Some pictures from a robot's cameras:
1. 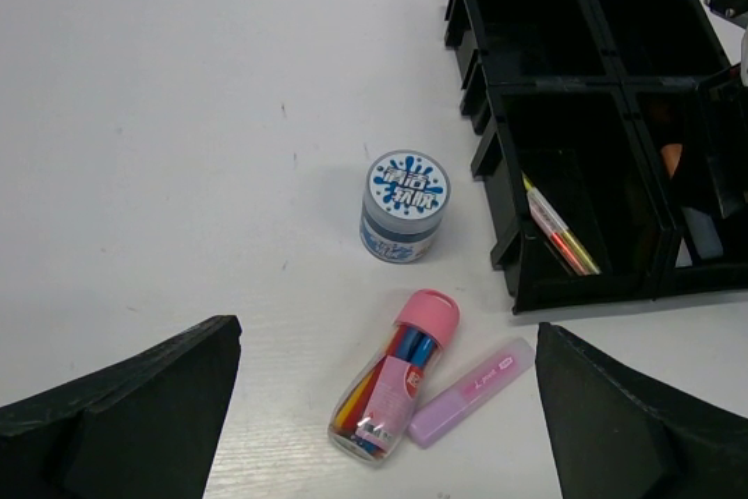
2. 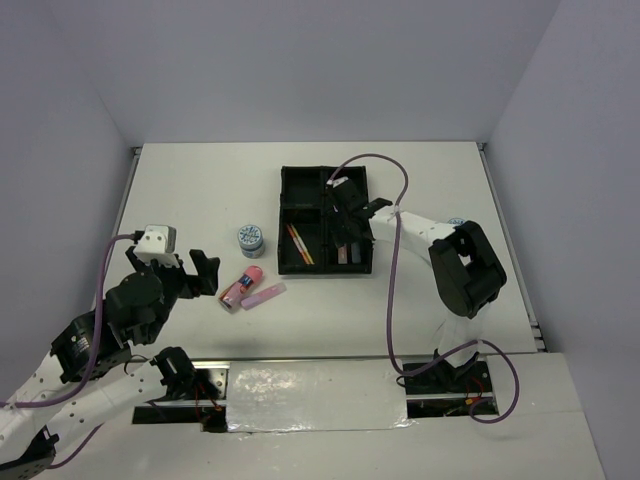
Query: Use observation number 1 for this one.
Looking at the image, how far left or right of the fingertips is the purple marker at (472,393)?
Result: Probably 54 millimetres to the right.
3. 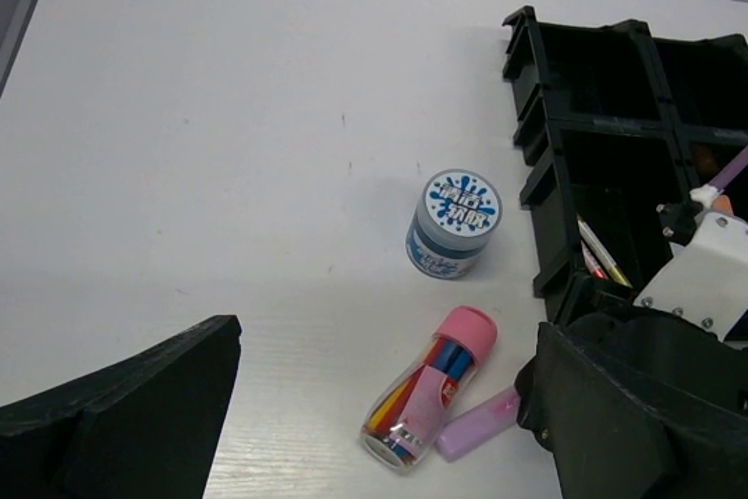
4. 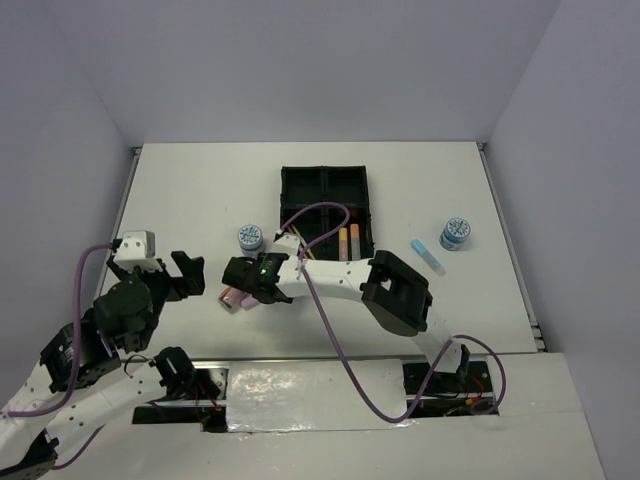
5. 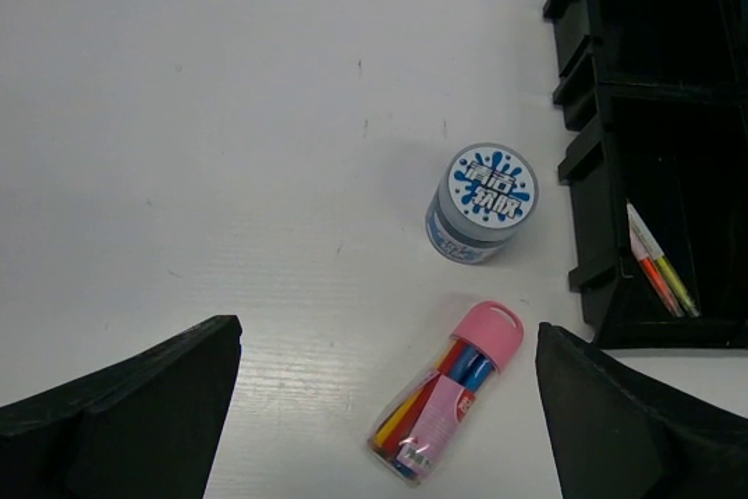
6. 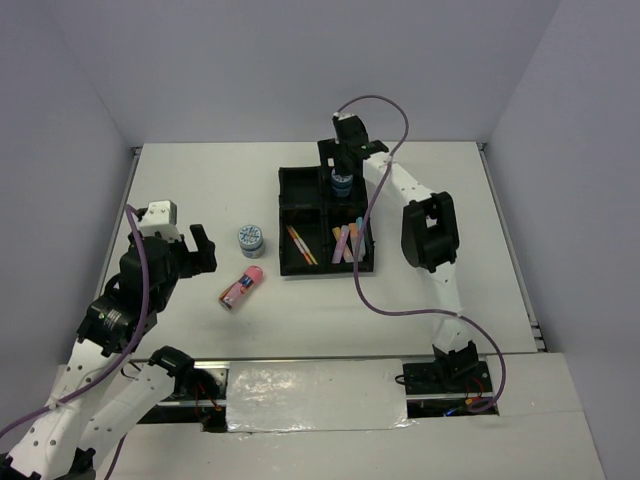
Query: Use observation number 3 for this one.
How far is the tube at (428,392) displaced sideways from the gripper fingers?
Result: It's 20 millimetres to the right.
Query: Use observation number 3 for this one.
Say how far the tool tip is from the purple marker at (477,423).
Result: Something like 274 millimetres.
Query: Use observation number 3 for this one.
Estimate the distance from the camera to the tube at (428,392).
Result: Around 377 millimetres.
